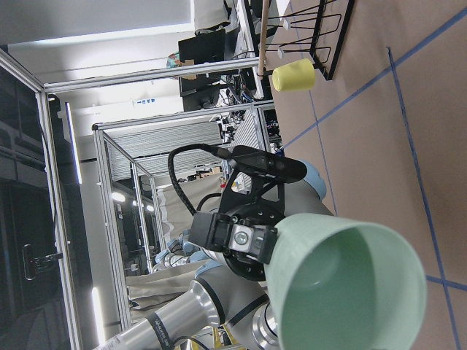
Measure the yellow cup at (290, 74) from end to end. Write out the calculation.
Actual span ≈ 10.0 cm
Edge pixels: (272, 76), (314, 73)
Span in the image = √((314 − 272)² + (76 − 73)²) = 42 px
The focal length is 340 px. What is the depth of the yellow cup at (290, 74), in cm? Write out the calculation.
Distance = focal length × actual span ÷ span in the image = 340 × 10.0 ÷ 42 = 81.0 cm
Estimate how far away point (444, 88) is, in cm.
51.7
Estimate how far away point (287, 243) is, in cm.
22.7
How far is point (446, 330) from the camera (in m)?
0.61
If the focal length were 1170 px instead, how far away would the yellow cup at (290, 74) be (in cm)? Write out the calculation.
Distance = focal length × actual span ÷ span in the image = 1170 × 10.0 ÷ 42 = 278.6 cm
